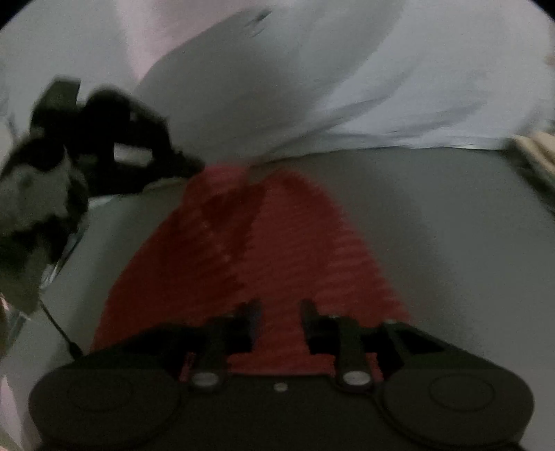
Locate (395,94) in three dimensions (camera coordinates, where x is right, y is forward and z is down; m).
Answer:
(0.190, 0.361, -0.244)

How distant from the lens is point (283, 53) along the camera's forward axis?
32.2 centimetres

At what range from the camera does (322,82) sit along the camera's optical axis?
363 millimetres

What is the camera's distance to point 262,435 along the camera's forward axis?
0.037 m

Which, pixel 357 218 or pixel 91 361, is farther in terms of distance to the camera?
pixel 357 218

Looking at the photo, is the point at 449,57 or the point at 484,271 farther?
the point at 449,57

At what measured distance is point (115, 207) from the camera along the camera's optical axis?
573mm

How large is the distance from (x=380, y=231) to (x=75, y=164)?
12.91 inches

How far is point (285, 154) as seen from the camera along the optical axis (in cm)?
48.5

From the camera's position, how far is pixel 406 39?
0.281 meters

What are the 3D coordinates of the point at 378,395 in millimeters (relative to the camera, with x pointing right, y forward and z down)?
(22, 48, 36)

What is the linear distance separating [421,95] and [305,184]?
0.264 metres

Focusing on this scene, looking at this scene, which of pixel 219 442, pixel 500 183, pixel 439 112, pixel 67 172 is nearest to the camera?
pixel 219 442

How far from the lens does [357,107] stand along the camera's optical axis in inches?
15.56

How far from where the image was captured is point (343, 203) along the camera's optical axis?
1.095 ft

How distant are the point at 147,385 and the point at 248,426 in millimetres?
27

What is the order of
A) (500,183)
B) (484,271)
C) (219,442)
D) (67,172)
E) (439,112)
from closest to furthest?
(219,442)
(67,172)
(484,271)
(500,183)
(439,112)

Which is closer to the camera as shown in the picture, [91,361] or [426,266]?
[91,361]

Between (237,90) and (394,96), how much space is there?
0.877ft

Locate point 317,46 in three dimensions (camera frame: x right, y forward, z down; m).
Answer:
(0.050, 0.312, -0.293)

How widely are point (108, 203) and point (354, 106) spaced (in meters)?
0.682

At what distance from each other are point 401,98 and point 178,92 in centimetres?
39.1

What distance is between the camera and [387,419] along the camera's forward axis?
0.131 ft
